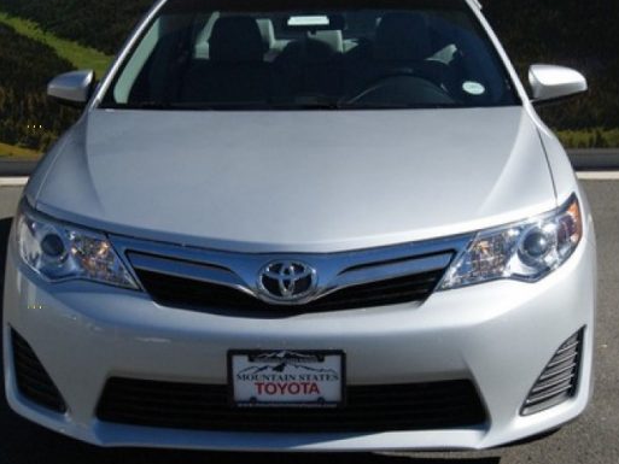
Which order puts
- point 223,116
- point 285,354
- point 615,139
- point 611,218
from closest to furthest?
point 285,354, point 223,116, point 611,218, point 615,139

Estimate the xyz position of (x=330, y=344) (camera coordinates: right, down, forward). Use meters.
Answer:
(0.06, 0.31, 3.48)

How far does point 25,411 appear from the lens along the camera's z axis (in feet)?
12.4

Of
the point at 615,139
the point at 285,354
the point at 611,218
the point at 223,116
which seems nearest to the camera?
the point at 285,354

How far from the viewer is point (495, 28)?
30.8 ft

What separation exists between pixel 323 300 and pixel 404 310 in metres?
0.23

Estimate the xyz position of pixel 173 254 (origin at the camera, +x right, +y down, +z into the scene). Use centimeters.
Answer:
(-39, 7, 363)

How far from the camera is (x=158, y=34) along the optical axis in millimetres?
5480

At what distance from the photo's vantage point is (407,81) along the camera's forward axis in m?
5.03

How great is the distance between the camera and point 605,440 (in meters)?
4.30

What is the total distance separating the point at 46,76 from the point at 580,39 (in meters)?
3.93

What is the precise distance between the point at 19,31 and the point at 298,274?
6.52 m

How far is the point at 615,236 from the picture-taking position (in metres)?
7.10

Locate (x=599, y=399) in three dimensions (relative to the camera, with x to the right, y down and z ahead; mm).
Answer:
(1056, 612, 4655)

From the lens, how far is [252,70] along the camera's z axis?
5147mm

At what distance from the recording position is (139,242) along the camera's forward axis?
12.1ft

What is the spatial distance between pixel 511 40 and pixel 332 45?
14.1 ft

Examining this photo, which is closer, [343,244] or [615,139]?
[343,244]

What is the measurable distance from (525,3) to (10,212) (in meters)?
4.12

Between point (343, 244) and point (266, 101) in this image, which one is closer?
point (343, 244)

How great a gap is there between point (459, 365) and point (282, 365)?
1.59ft

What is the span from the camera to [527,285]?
3.65 m

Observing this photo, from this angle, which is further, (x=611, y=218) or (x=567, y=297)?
(x=611, y=218)
